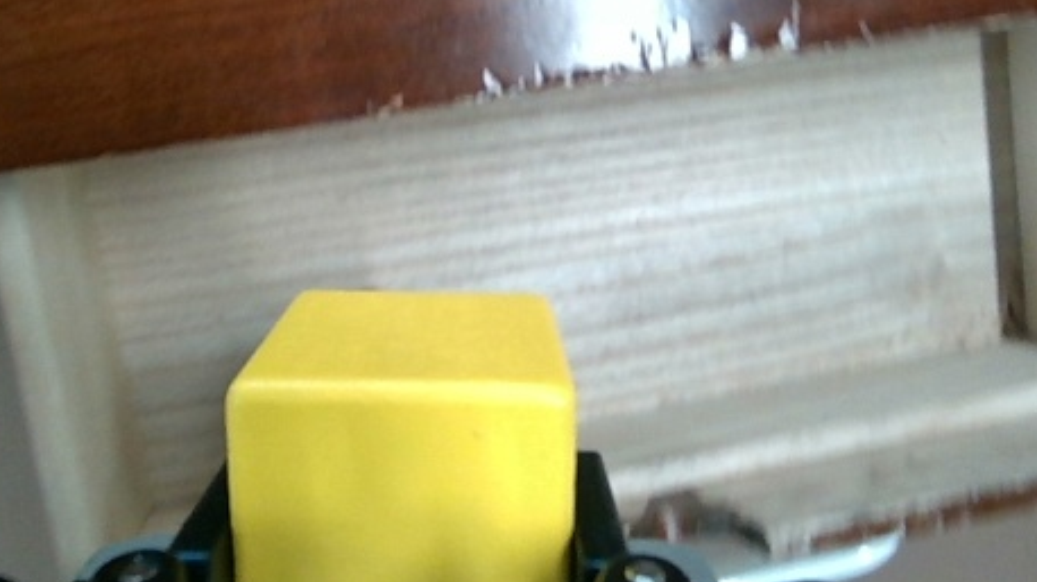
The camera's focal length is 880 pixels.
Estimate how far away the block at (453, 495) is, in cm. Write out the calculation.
Actual size: about 4.9 cm
Edges: (229, 495), (576, 495)
Apparent size = 576 - 229 = 347 px
Distance from the camera = focal length * actual size / apparent size = 880 * 4.9 / 347 = 12.4 cm
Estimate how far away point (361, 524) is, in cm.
12.5
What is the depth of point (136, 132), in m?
0.18
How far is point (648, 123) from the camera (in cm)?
28.2
